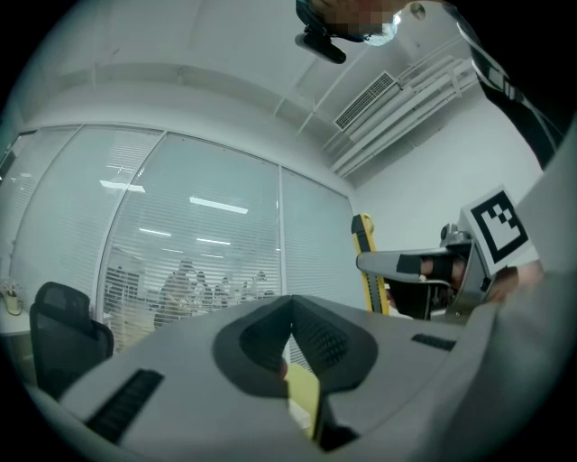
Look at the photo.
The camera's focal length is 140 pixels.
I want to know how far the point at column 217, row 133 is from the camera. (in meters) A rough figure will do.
1.01
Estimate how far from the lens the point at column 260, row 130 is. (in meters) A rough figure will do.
1.34
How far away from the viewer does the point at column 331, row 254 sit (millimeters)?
1215
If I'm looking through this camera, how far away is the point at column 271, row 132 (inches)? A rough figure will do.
57
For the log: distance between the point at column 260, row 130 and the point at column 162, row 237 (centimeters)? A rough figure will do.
145
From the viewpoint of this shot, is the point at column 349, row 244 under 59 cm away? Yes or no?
No
